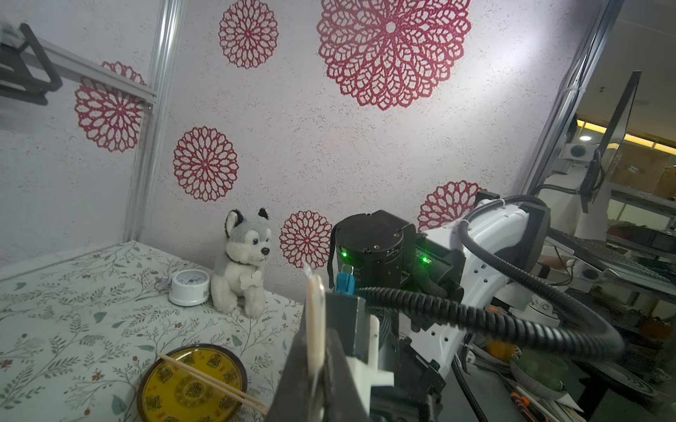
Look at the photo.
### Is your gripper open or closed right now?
My gripper looks closed, or very nearly so, though its fingers are blurry in this view.

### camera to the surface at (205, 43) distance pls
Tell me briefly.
The camera is 663 mm from the surface at (205, 43).

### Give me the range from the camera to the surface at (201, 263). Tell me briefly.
Close to 740 mm.

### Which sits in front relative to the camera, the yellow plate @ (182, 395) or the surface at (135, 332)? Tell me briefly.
Looks like the yellow plate @ (182, 395).

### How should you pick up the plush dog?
Grip its body gently.

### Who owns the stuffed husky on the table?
I can't tell from the photo who owns the stuffed husky.

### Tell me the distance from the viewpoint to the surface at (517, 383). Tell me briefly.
The surface at (517, 383) sits about 620 mm away.

